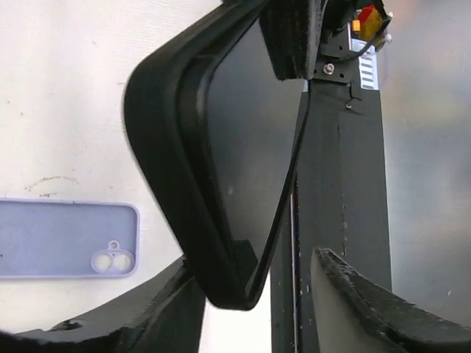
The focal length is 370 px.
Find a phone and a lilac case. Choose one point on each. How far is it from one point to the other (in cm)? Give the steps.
Phone: at (210, 116), depth ≈ 6.8 cm
Lilac case: at (25, 239), depth ≈ 34.5 cm
Gap across the image ≈ 22.0 cm
Depth gap = 34.5 - 6.8 = 27.7 cm
Distance = √(gap across the image² + depth gap²) = √(22.0² + 27.7²) = 35.4 cm
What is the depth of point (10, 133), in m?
0.357
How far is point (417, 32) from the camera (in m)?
0.538
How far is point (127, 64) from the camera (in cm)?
40.3
